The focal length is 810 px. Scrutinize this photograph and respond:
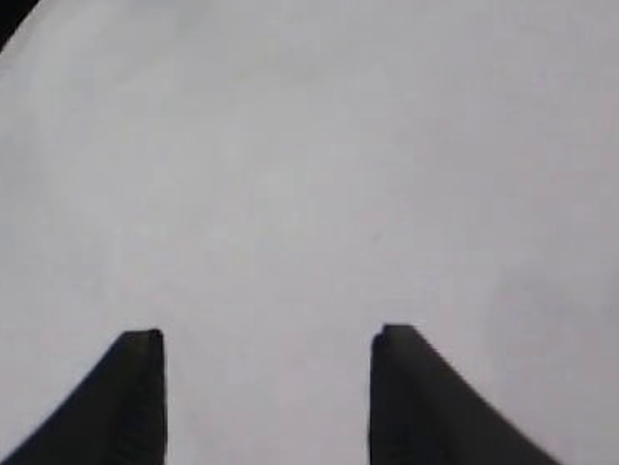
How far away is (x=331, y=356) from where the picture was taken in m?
0.28

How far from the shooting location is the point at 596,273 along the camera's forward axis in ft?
0.79

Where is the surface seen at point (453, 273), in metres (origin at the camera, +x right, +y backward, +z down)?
(0.046, -0.269, 0.013)

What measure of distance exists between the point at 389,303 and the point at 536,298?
0.05 m

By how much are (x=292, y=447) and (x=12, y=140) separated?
33.4 centimetres

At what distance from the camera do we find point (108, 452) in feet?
0.30

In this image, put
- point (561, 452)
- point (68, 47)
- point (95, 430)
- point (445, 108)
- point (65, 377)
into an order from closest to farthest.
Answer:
point (95, 430)
point (561, 452)
point (445, 108)
point (65, 377)
point (68, 47)

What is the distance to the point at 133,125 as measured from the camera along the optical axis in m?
0.44

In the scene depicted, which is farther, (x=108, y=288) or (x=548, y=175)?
(x=108, y=288)

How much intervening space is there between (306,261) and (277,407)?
0.06 metres

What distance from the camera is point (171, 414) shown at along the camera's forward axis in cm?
30.9

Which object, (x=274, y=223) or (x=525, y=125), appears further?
(x=274, y=223)

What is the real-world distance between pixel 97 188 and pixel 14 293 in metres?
0.07

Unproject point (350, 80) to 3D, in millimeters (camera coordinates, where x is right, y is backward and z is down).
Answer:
(18, -351, -66)

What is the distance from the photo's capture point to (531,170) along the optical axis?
0.894 feet

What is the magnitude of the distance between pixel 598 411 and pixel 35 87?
42.8 centimetres

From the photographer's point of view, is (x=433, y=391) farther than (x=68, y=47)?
No

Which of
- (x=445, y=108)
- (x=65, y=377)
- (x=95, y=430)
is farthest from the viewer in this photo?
(x=65, y=377)

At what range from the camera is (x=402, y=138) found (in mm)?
314

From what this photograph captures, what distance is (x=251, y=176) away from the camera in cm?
35.5

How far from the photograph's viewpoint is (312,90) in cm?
36.3

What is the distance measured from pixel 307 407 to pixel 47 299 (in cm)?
18.0

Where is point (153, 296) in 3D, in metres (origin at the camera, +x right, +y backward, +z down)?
(-0.067, -0.352, 0.027)
